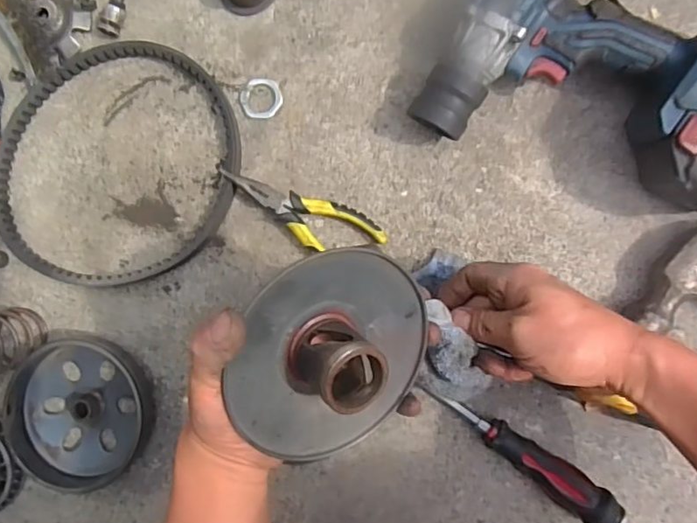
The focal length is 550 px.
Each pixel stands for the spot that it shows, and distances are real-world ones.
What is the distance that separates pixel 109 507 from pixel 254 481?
23.5 centimetres

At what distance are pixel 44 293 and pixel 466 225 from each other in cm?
40.5

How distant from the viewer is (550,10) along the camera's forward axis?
17.27 inches

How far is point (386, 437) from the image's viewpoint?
502 mm

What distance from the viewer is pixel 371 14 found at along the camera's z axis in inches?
19.56

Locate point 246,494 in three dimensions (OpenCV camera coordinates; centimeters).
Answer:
(-6.6, 14.6, 35.1)

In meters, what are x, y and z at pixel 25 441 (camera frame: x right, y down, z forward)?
(-0.298, 0.165, 0.482)

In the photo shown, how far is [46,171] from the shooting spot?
501mm

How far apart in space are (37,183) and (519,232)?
45.8 centimetres

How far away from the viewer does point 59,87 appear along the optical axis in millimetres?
501

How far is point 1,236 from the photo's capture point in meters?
0.489

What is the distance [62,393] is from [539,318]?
0.424 m

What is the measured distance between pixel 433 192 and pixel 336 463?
0.843 feet

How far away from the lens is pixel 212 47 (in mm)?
501

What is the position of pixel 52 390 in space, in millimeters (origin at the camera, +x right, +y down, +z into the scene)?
(-283, 123, 498)

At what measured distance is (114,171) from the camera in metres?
0.503

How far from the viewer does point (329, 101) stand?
50.1 centimetres

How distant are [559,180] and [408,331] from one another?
0.736ft
